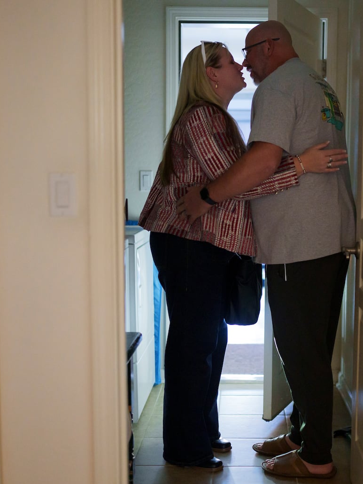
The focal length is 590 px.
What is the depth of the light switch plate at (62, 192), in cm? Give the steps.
Edge pixels: (62, 173), (62, 216)
Physical size ≈ 10.3 cm
Size in the image = 216 - 173 = 43 px
Distance from the camera = focal length × physical size / size in the image = 590 × 10.3 / 43 = 141.3 cm
